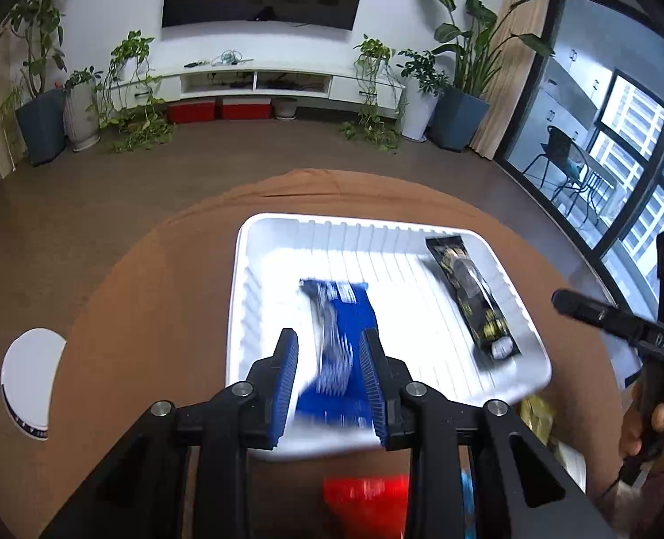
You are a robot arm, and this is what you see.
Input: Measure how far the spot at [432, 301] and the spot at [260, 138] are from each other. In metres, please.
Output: 1.61 m
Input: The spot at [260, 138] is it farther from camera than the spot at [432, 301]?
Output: yes
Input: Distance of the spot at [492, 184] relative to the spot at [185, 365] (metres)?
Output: 2.37 m
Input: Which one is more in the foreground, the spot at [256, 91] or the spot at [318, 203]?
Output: the spot at [318, 203]
